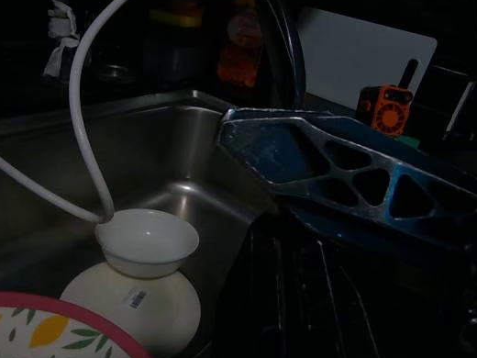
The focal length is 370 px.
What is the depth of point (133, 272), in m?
0.48
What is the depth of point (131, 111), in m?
0.56
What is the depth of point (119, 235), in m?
0.52
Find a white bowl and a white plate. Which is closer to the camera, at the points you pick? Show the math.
White bowl: pixel (150, 241), depth ≈ 52.5 cm
White plate: pixel (131, 300), depth ≈ 46.2 cm
Comparison: 46.2 < 52.5
Closer: white plate
